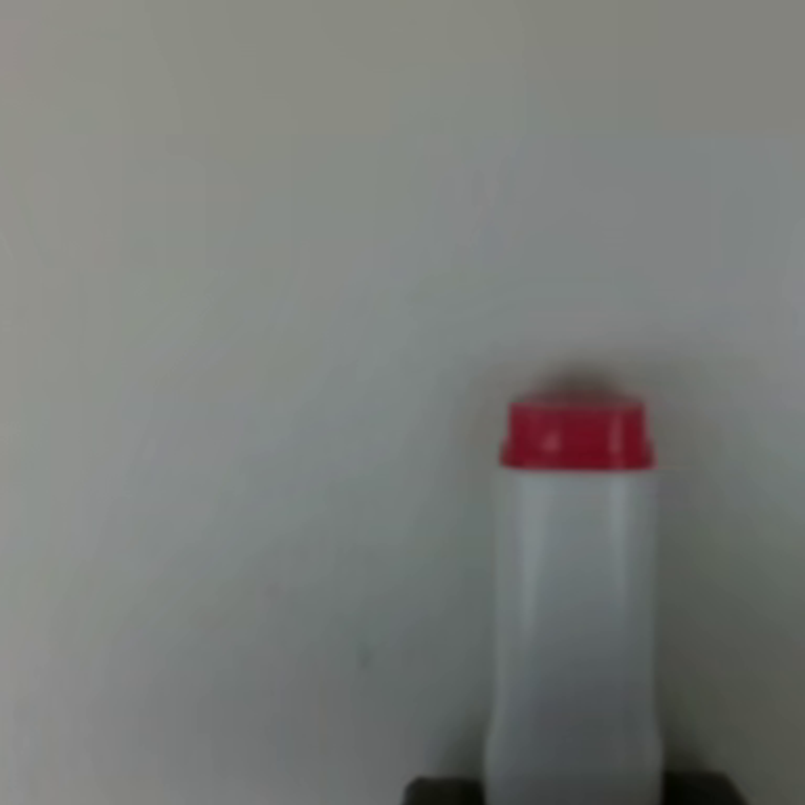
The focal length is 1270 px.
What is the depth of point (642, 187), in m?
0.117
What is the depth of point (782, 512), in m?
0.124
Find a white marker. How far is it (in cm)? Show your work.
Position in the image: (573, 743)
Edges: (495, 701), (655, 701)
Size in the image = 655 − 495 = 160 px
Actual size ≈ 1.3 cm
Depth = focal length × actual size ÷ size in the image = 1270 × 1.3 ÷ 160 = 10.3 cm
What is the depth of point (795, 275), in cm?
11.9
